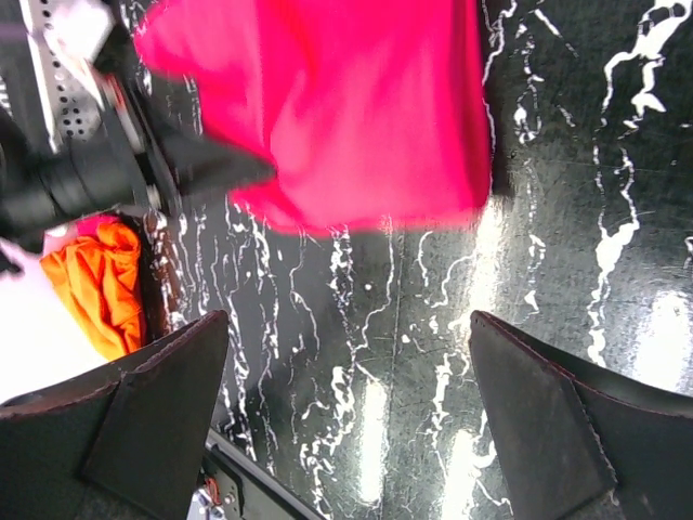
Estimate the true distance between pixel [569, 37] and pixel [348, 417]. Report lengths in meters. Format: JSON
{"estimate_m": 0.332}
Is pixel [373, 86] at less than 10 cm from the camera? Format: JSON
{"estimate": false}
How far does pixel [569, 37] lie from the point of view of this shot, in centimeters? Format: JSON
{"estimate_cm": 20.5}
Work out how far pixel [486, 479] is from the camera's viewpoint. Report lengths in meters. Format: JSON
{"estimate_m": 0.306}
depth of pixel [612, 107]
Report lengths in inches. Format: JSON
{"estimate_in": 7.9}
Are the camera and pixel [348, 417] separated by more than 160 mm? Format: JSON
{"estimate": true}
